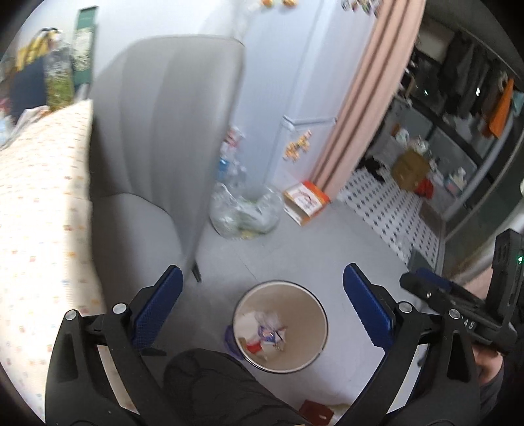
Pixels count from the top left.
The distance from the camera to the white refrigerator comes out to 0.618 meters.
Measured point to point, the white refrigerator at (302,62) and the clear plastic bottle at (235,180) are 0.685 meters apart.
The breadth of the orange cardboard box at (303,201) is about 0.233 meters.
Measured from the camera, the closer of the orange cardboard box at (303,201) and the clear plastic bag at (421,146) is the orange cardboard box.
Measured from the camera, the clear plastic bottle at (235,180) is 1.074 meters away.
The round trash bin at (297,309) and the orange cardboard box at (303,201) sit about 0.758 meters from each other.
